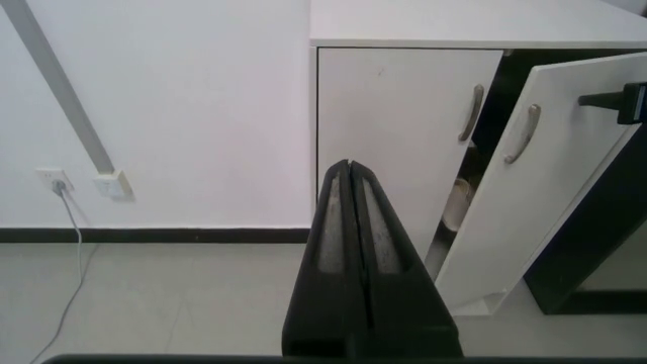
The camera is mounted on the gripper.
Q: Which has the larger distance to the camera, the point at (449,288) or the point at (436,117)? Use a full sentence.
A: Of the point at (449,288) and the point at (436,117), the more remote from the camera is the point at (449,288).
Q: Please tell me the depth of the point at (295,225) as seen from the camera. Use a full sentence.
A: The point at (295,225) is at a depth of 48.5 inches.
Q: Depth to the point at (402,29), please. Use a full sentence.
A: The z-distance from the camera to the point at (402,29) is 19.9 inches.
